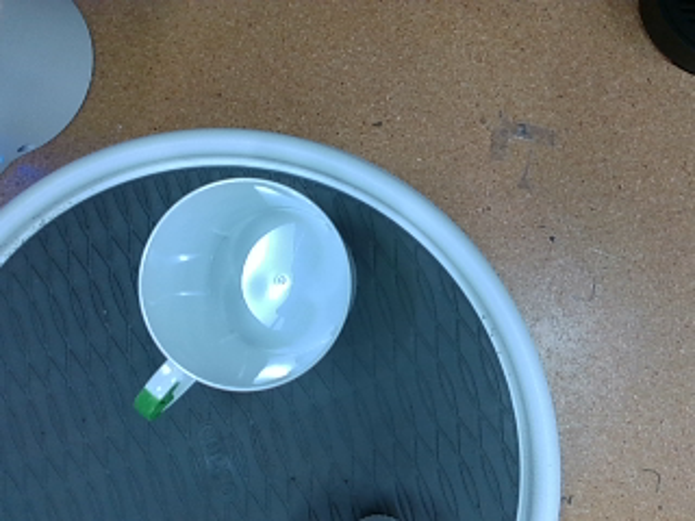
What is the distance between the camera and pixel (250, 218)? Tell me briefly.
Measured from the camera, pixel (250, 218) is 11.2 inches away.
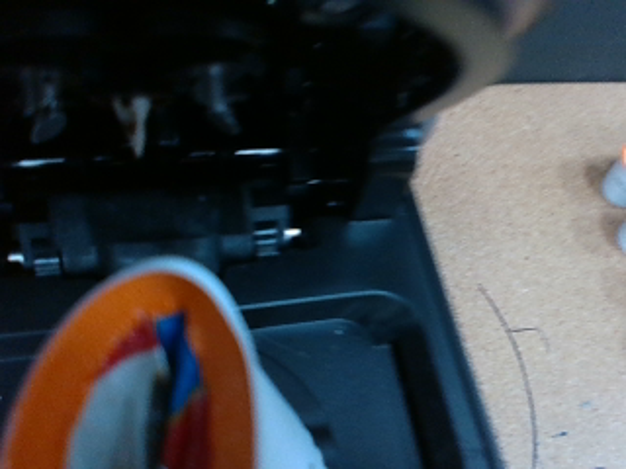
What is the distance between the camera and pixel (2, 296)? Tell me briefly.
Measured from the camera, pixel (2, 296) is 4.5 inches away.
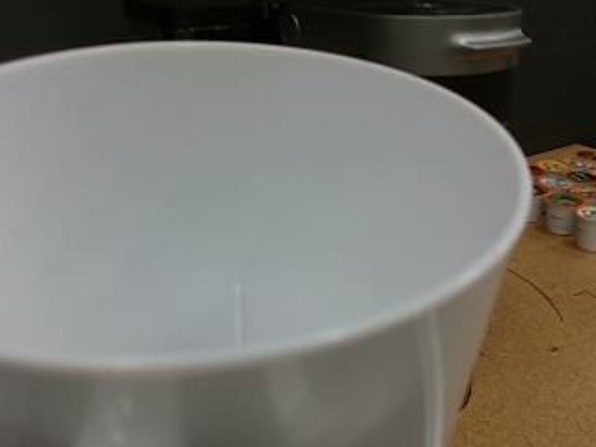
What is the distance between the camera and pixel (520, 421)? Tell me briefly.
Measured from the camera, pixel (520, 421) is 18.4 inches away.
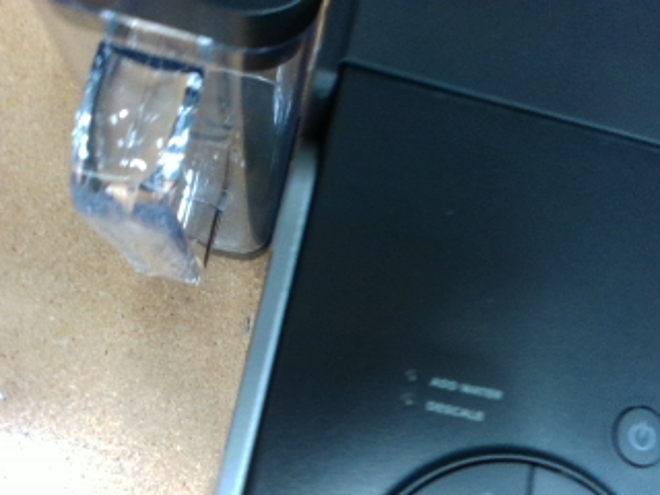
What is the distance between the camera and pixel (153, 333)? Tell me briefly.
Measured from the camera, pixel (153, 333) is 16.4 inches away.
